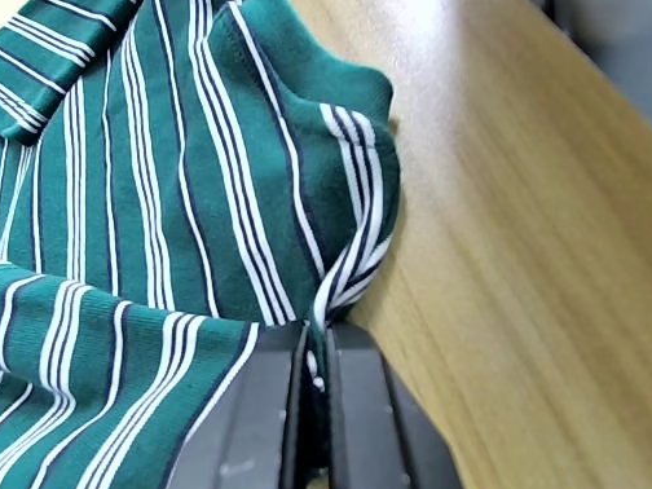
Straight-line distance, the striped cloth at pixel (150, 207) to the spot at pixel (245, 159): 4 cm.
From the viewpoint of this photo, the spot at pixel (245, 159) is 12 cm away.
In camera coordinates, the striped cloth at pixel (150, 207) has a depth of 13 cm.
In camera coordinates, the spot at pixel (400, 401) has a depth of 7 cm.
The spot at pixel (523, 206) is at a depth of 10 cm.
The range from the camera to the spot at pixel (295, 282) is 10 cm.
